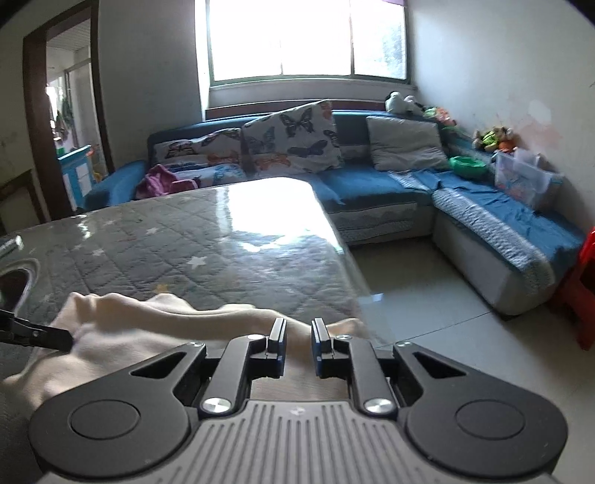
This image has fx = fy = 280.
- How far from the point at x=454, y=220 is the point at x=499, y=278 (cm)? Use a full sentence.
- The vector from the point at x=499, y=278 to the point at x=454, y=220 has a length of 40.8 centimeters.
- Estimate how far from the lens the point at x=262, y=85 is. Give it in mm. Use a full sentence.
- The point at x=262, y=85 appears at a camera distance of 2147 millimeters.
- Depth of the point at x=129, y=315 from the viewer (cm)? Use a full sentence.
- From the viewpoint of this photo, the point at x=129, y=315 is 20.9 centimeters away.
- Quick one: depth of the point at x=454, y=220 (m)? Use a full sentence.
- The z-distance from the camera to the point at x=454, y=220 is 1.259 meters.
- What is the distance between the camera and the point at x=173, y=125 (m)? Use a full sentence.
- The range from the camera to the point at x=173, y=125 is 1.691 meters.
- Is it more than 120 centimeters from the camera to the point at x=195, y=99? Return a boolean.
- true
